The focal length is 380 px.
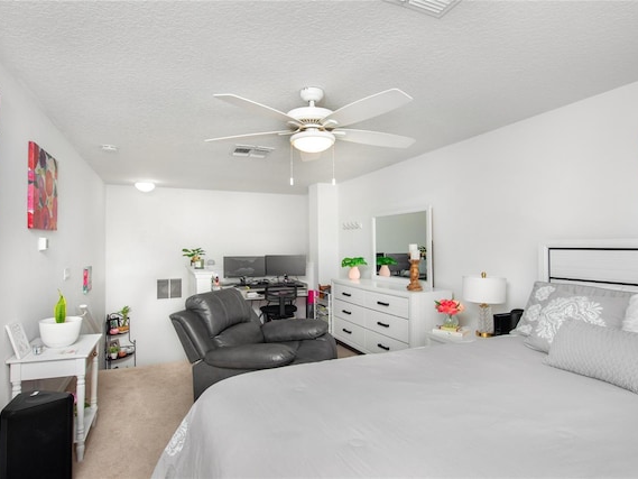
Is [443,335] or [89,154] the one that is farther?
[89,154]

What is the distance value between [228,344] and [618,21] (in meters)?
3.04

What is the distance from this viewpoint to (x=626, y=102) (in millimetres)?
2409

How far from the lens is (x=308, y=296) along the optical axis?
5.99 metres

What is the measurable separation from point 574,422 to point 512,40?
68.0 inches

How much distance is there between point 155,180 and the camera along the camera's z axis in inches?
222

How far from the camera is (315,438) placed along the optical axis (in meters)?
1.26

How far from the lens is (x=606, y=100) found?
251 centimetres

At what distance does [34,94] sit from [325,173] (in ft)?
10.7

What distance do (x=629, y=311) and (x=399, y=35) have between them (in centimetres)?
180

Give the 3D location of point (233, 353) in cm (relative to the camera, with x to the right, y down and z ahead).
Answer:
(-58, 79, 263)

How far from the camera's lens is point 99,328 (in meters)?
4.77

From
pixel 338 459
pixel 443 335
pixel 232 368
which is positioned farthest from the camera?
pixel 443 335

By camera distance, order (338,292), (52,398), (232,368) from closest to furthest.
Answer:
(52,398), (232,368), (338,292)

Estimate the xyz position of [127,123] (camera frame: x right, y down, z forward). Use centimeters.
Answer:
(-154, -93, 309)

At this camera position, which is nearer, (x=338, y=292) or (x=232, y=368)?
(x=232, y=368)

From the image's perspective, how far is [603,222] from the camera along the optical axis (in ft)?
8.29

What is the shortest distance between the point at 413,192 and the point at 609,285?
226cm

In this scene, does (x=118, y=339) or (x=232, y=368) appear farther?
(x=118, y=339)

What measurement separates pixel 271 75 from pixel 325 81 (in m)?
0.32

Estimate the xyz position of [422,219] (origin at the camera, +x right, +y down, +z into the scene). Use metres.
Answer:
(1.15, -0.23, 4.23)

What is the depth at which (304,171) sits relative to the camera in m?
4.93

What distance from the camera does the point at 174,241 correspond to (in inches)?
253
